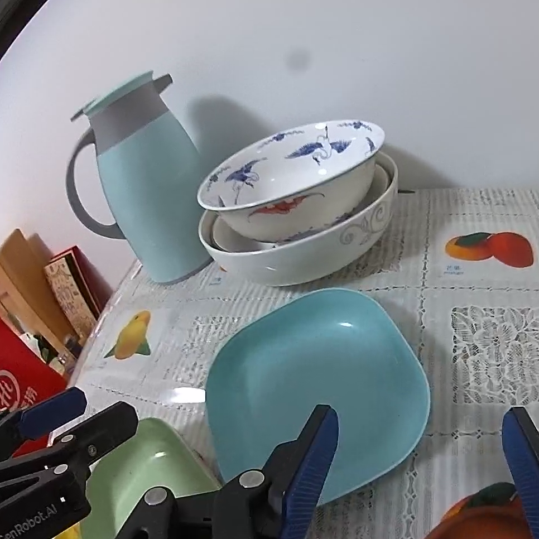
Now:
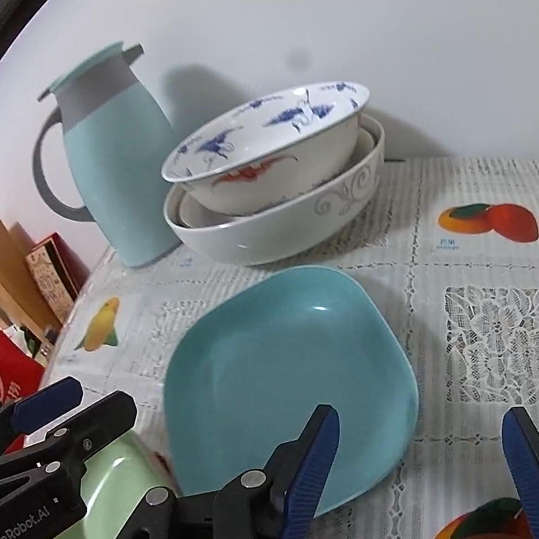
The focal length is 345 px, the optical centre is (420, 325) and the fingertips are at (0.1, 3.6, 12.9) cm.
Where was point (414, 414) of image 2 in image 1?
[426, 413]
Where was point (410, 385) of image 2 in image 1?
[423, 389]
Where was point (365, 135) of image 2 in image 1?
[381, 171]
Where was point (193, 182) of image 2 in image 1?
[231, 212]
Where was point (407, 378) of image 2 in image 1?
[420, 383]
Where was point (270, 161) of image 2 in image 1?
[301, 197]
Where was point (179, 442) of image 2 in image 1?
[219, 440]
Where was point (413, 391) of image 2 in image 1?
[425, 395]
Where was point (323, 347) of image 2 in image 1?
[348, 358]
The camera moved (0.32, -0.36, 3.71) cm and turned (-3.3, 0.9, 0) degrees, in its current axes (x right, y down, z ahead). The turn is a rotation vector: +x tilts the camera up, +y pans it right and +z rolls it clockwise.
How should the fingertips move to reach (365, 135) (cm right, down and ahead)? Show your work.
Same point in image 1: (381, 171)
Lens distortion: too large to triangulate
Depth by eye: about 24.7 cm
Right of the camera: about -4.5 cm
Down from the camera: about -15.4 cm
Offset = (right, down, depth) - fingertips = (-4.5, -15.4, 24.7) - (0.1, 3.6, 12.9) = (-4.6, -19.0, 11.8) cm
Between the fingers? no
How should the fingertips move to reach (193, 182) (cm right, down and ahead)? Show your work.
Same point in image 1: (231, 212)
Lens distortion: too large to triangulate
Depth by eye: about 17.5 cm
Right of the camera: about -14.8 cm
Down from the camera: about -9.4 cm
Offset = (right, down, depth) - fingertips = (-14.8, -9.4, 17.5) - (0.1, 3.6, 12.9) = (-14.9, -13.0, 4.6) cm
Between the fingers? no
